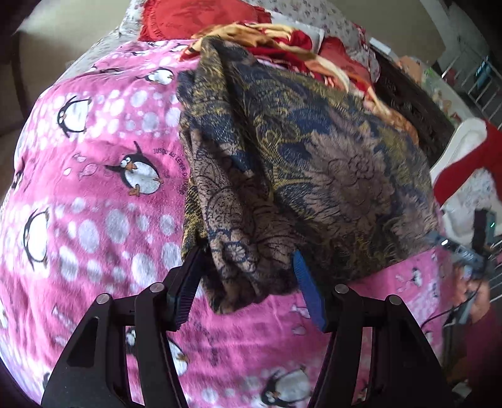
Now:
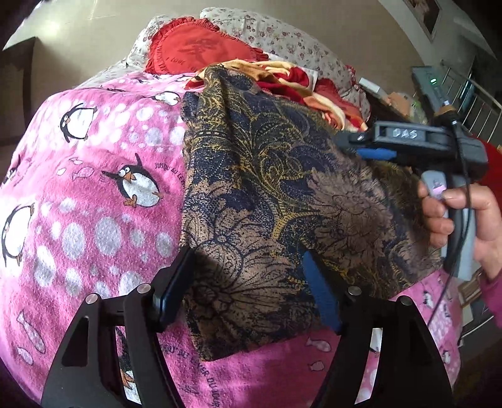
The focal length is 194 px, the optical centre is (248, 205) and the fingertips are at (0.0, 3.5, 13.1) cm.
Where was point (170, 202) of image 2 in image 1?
[170, 186]
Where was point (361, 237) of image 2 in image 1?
[354, 206]
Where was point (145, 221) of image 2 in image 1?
[148, 207]
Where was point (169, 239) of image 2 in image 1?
[171, 219]
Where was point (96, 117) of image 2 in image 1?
[91, 108]
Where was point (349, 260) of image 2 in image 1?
[337, 228]
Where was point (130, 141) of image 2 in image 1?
[128, 129]
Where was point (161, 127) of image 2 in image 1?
[156, 110]
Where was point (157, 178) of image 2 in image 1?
[156, 163]
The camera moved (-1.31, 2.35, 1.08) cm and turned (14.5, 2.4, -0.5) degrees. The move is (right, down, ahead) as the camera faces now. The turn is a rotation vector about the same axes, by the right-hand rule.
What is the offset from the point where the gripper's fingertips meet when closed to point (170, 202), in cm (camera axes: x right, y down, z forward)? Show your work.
Match in image 1: (170, 186)
Lens distortion: small
Without the rotation = (170, 186) rotated by (-14.5, -2.4, 0.5) degrees = (160, 235)
Parallax in y = 235 - 202 = 33 px
Pixels from centre = 235 - 205 = 30 px
Depth = (focal length × move down - pixels from centre × move ahead) / parallax = (194 × 2.35 - 30 × 1.08) / 33 = (455.9 - 32.4) / 33 = 423.5 / 33 = 12.8 cm
Right of the camera ≈ -5.4 cm
Down from the camera ≈ -0.2 cm
Offset = (right, down, depth) - fingertips = (-5.4, -0.2, 12.8) - (0.0, 3.5, 13.1) = (-5.4, -3.7, -0.3) cm
Would closing now pinch that exact spot? no
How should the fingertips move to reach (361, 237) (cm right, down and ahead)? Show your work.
Match in image 1: (354, 206)
Lens distortion: too large to triangulate
Depth ≈ 17.4 cm
Right of the camera ≈ 11.8 cm
Down from the camera ≈ 3.3 cm
Offset = (right, down, depth) - fingertips = (11.8, 3.3, 17.4) - (0.0, 3.5, 13.1) = (11.8, -0.2, 4.3) cm
Would closing now pinch that exact spot? no
